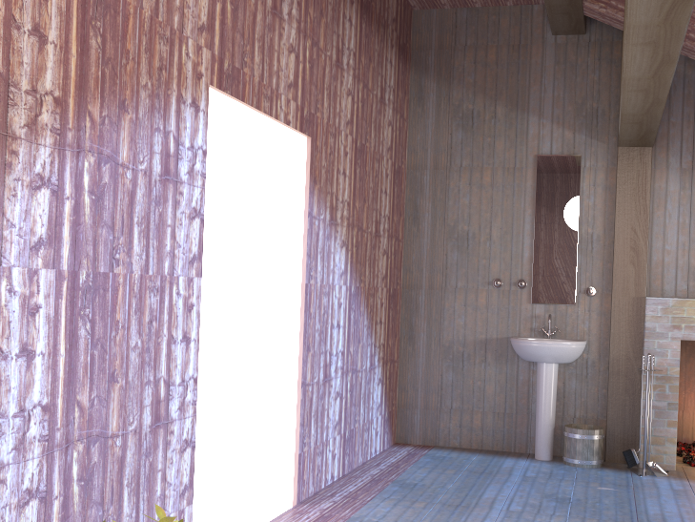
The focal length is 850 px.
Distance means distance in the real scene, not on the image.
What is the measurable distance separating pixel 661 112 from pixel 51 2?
12.5ft

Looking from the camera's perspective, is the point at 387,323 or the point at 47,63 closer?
the point at 47,63

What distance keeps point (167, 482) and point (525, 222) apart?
4.12 meters

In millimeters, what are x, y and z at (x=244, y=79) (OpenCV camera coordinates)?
(-492, -870, 4147)

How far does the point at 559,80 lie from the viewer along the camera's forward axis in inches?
267

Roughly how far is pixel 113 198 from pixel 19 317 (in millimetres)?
634

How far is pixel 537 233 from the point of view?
6735 mm

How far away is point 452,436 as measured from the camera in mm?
6894

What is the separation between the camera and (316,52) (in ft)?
16.6

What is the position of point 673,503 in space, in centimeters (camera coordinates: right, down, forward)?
(205, 152, 515)

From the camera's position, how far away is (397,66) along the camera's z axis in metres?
6.75

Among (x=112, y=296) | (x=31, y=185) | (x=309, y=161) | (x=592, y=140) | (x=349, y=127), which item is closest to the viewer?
(x=31, y=185)

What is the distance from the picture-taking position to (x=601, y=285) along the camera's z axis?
6.60 meters

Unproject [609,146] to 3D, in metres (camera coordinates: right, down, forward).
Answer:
(2.08, -0.91, 6.63)

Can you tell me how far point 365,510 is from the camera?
4.82m

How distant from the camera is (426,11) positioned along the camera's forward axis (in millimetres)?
7130

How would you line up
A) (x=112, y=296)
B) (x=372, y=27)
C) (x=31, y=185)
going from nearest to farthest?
(x=31, y=185) < (x=112, y=296) < (x=372, y=27)

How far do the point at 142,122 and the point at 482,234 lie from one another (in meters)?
4.06

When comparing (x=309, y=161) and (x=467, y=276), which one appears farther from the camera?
(x=467, y=276)

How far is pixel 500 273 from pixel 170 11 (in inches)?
159

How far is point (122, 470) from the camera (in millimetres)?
3227

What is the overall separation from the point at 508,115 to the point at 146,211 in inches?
166
